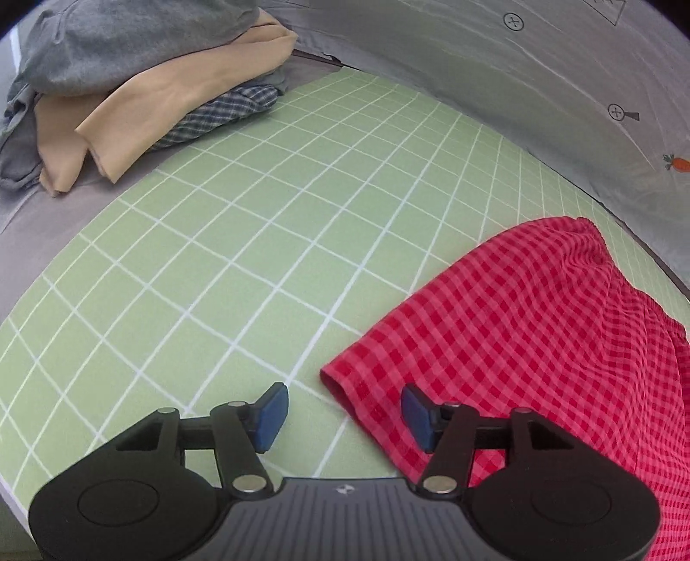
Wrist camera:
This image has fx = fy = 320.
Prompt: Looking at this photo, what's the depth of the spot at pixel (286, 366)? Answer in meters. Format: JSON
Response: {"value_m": 0.175}

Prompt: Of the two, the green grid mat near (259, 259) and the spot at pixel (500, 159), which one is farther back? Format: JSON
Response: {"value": "spot at pixel (500, 159)"}

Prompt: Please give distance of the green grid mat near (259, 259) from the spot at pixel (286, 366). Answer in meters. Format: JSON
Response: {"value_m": 0.075}

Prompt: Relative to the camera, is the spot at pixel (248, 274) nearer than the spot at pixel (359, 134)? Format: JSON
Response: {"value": true}

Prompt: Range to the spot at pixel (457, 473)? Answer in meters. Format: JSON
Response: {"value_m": 0.063}

